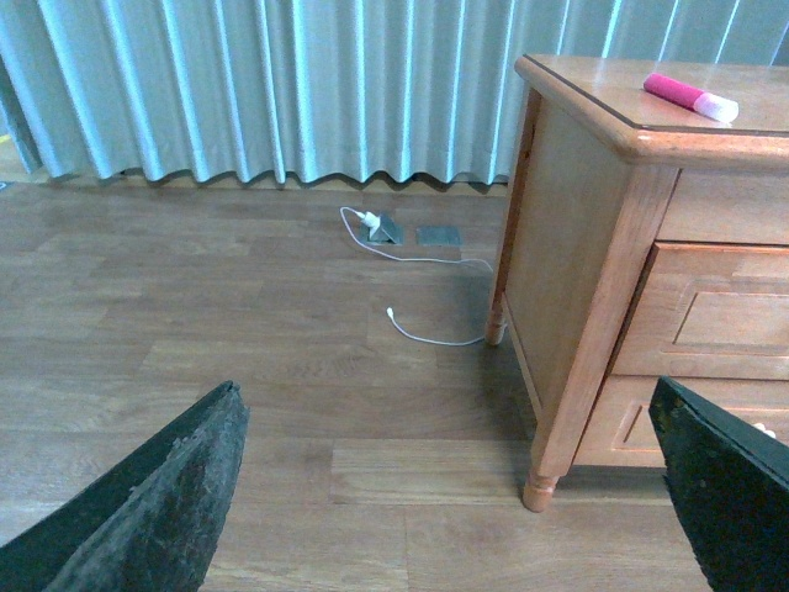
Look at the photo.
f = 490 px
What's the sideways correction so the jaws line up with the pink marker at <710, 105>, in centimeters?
right: 24.6 centimeters
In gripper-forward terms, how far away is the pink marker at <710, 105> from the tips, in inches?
about 13.4 inches
